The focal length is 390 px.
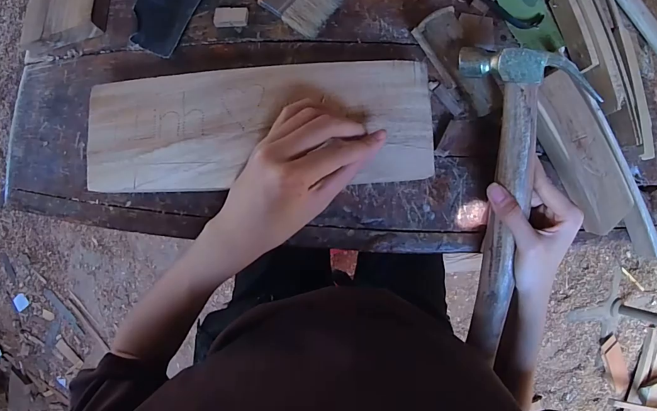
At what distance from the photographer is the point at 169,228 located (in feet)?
1.131

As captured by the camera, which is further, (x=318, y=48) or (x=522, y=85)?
(x=318, y=48)

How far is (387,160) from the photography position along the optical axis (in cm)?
30.8

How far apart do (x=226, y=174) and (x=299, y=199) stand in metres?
0.086

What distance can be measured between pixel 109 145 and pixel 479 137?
0.344m

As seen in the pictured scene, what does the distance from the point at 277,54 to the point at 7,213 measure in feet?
5.036

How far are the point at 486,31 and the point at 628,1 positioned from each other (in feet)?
0.804

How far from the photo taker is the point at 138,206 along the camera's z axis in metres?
0.341

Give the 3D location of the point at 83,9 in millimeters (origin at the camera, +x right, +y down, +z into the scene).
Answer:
(-261, -197, 307)

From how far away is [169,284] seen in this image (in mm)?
313

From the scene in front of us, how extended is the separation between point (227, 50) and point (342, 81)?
0.404ft

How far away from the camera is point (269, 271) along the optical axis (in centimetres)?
56.5

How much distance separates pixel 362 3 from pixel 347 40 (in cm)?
4.6

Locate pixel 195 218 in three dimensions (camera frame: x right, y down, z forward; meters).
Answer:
(-0.123, 0.014, 0.344)

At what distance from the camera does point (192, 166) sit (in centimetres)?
30.1

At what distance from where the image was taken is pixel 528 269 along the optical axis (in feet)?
0.947

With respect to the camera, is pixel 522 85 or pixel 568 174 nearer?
pixel 522 85

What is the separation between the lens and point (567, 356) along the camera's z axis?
4.036ft

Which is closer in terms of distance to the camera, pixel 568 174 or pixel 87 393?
pixel 87 393

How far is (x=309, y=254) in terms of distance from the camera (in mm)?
576

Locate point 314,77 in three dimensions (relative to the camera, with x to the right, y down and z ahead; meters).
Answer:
(-0.012, -0.109, 0.315)
